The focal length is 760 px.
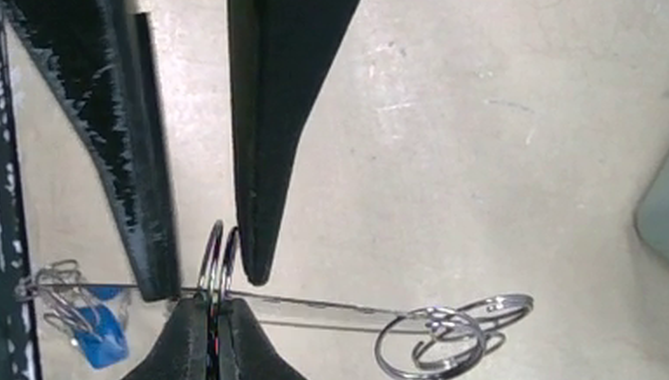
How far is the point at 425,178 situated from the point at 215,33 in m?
0.139

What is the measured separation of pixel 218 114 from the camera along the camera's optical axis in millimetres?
400

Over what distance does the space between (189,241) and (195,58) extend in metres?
0.100

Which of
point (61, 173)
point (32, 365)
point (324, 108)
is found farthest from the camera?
point (324, 108)

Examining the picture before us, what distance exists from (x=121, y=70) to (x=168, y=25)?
12.52 inches

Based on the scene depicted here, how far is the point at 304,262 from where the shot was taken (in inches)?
15.63

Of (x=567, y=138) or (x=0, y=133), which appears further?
(x=567, y=138)

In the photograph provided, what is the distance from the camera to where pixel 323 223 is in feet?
1.322

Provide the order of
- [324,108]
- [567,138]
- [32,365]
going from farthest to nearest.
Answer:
1. [567,138]
2. [324,108]
3. [32,365]

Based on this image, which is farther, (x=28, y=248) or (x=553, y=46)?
(x=553, y=46)

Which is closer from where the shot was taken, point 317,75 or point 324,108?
point 317,75

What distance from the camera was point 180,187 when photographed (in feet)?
1.272

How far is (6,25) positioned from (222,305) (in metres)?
0.311

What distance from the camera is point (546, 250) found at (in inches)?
16.91

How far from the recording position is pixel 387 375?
15.60 inches

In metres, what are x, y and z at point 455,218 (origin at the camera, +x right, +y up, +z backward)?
(0.063, -0.015, -0.421)

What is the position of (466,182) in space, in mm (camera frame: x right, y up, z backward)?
(69, 5, -426)

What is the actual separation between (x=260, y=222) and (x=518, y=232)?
1.048 feet

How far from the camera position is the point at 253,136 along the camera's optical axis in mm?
115

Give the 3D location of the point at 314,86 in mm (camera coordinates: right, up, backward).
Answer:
(-3, 15, -110)

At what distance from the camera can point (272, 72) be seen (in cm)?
10.6

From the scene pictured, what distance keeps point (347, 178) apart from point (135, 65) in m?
0.310

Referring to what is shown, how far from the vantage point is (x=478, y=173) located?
16.89 inches
